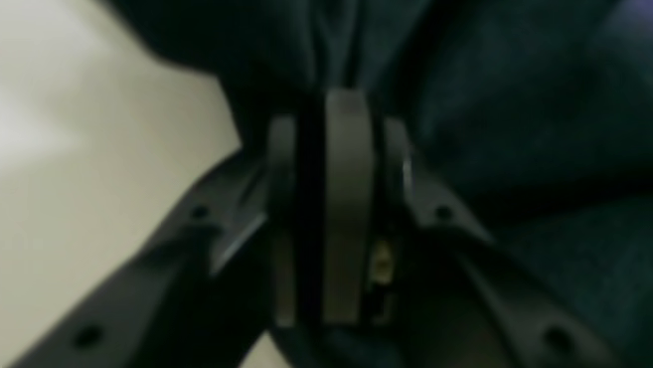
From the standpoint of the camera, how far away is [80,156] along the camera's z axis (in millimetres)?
133

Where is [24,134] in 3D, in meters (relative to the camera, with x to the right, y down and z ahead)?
(-0.073, -0.012, 0.131)

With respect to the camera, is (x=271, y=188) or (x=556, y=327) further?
(x=271, y=188)

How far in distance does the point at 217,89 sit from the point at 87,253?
51 mm

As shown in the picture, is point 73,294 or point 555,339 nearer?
point 555,339

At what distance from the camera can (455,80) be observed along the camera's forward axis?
0.430 ft

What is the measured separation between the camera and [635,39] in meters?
0.144

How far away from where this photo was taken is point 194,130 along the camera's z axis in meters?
0.137

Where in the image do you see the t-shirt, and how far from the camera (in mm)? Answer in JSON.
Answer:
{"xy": [578, 94], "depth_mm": 138}

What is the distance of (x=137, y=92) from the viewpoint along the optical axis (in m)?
0.135

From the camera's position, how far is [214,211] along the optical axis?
0.089 metres

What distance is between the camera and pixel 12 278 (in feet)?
0.423

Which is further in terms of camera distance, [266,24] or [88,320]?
[266,24]

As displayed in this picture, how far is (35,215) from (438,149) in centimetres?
9.8

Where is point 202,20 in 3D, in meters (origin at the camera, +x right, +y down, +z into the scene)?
(-0.026, -0.034, 0.112)

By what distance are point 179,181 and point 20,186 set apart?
3.7cm

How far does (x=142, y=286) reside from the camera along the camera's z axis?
2.76 inches

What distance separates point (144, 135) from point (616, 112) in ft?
0.393
